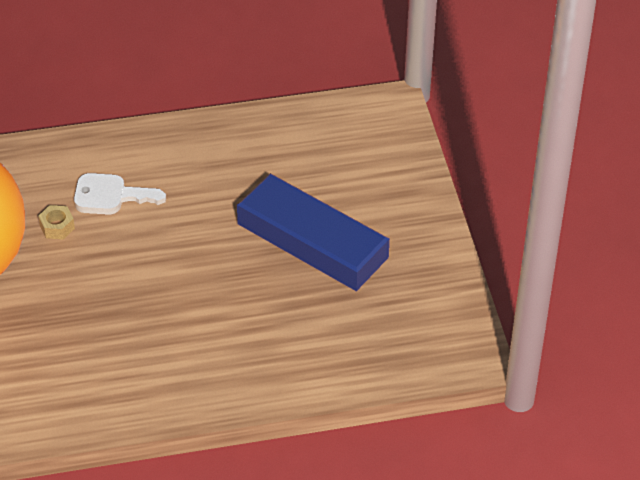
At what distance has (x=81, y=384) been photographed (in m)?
0.763

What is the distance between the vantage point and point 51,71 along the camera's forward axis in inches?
35.26

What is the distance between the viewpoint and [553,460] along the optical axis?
75.4cm

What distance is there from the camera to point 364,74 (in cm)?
89.7

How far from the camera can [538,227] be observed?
2.260 feet

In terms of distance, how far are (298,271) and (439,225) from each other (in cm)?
6.5

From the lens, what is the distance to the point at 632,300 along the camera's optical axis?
80.8 cm

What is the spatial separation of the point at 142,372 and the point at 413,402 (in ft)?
0.352

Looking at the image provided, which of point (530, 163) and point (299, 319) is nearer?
point (299, 319)

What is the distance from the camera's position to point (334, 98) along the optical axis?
0.871 meters

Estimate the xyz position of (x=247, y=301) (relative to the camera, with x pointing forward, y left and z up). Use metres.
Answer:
(0.792, 0.029, -0.025)

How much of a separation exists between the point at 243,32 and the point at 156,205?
0.125 m

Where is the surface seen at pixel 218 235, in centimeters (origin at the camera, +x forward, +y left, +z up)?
(81.6, 4.2, 0.2)

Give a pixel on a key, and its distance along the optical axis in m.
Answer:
[110, 194], 0.825 m

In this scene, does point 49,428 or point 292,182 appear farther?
point 292,182

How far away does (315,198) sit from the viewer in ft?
2.658

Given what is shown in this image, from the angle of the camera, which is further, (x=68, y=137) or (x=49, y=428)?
(x=68, y=137)

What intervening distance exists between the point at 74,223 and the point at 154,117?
2.76 inches
